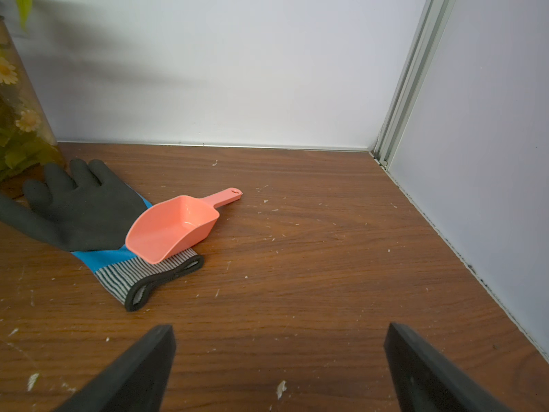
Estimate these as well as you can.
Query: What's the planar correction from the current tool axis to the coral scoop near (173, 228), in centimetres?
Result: Move the gripper 10.7 centimetres to the left and 4.4 centimetres down.
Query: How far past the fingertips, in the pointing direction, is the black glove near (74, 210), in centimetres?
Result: 17.2 centimetres.
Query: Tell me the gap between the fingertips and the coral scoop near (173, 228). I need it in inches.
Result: About 7.5 inches.
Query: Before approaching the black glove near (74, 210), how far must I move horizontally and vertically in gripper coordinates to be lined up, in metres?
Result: The sideways and vertical offset from the gripper's axis to the black glove near (74, 210) is 0.229 metres to the left and 0.034 metres down.
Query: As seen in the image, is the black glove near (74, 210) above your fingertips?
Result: Yes.
